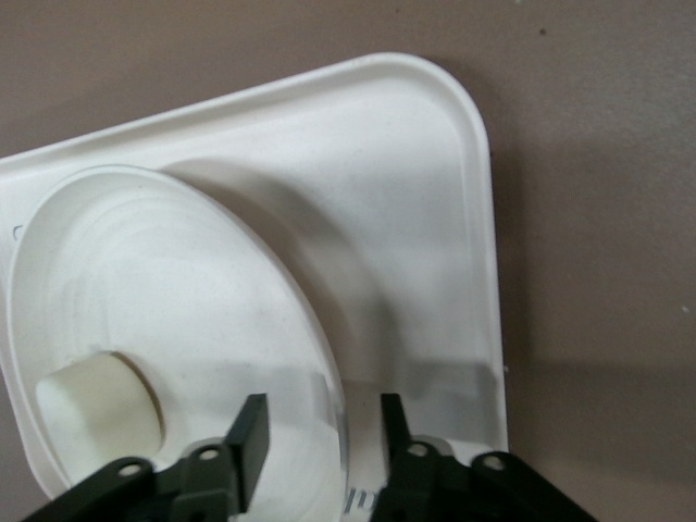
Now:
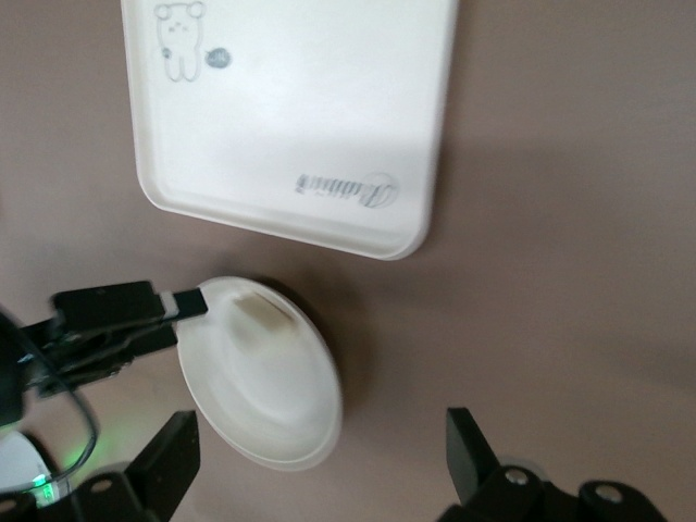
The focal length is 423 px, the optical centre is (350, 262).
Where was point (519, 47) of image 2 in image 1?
[652, 272]
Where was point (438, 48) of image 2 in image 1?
[478, 286]
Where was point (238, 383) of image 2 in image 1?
out of view
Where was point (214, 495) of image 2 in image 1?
out of view
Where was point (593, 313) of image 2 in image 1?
out of view
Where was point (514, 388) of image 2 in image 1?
out of view
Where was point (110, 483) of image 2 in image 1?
on the gripper
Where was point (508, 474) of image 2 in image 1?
on the gripper
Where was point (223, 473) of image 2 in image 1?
out of view
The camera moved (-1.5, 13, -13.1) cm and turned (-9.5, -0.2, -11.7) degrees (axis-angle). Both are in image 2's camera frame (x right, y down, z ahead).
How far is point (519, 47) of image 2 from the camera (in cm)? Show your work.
Match in image 1: (652, 272)
Lens distortion: small
Without the rotation = (652, 272) rotated by (9.5, 0.2, 11.7) degrees = (652, 264)
Shift in y = 264 − 47 = 217 px
Pixels from centre = 264 − 262 = 2 px
Depth = (focal length × move down − pixels from centre × move ahead) ÷ shift = (423 × 13 − 2 × (-13.1)) ÷ 217 = (5499 − (-26.2)) ÷ 217 = 5525.2 ÷ 217 = 25.5 cm
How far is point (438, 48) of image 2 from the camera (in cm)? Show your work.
Match in image 1: (478, 286)
Lens distortion: small
Without the rotation = (478, 286) rotated by (9.5, 0.2, 11.7) degrees = (479, 242)
Shift in y = 242 − 48 = 194 px
Pixels from centre = 242 − 262 = -20 px
Depth = (focal length × move down − pixels from centre × move ahead) ÷ shift = (423 × 13 − (-20) × (-13.1)) ÷ 194 = (5499 − 262) ÷ 194 = 5237 ÷ 194 = 27.0 cm
